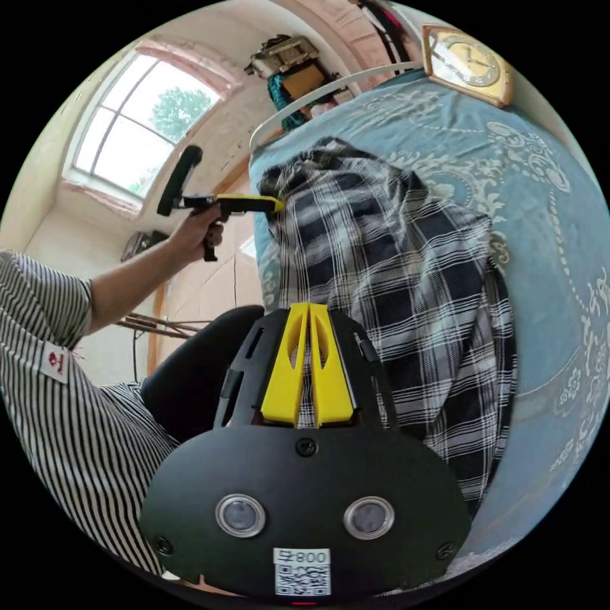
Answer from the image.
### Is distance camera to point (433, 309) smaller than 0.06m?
Nope

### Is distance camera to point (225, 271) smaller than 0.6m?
Nope

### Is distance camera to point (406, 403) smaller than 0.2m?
Yep

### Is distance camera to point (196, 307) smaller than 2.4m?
Yep

